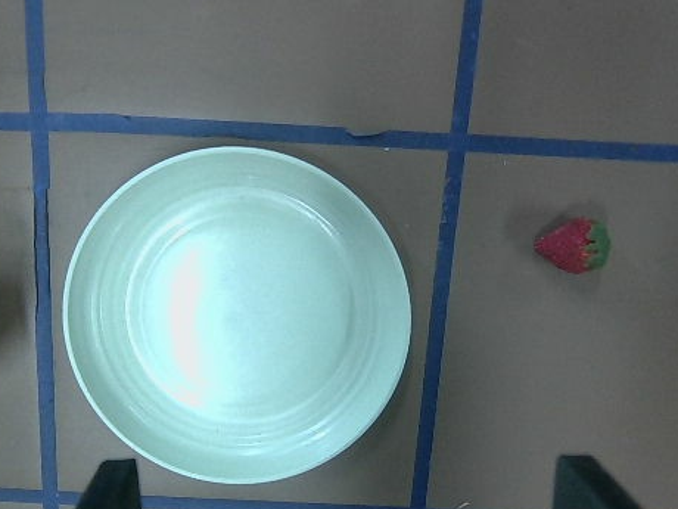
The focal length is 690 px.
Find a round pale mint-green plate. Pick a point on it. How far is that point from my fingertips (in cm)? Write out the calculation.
Where the fingertips would meet: at (345, 472), depth ≈ 15.9 cm
Round pale mint-green plate: at (236, 307), depth ≈ 40.9 cm
Forward = object depth − fingertip depth = 40.9 − 15.9 = 25.0 cm
Right of the fingertips ≈ -4.7 cm
Down from the fingertips ≈ -3.7 cm
Total distance = √(forward² + right² + down²) = √(25.0² + (-4.7)² + (-3.7)²) = 25.7 cm
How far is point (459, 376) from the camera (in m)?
0.428
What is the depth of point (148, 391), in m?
0.417
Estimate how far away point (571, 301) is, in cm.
41.6
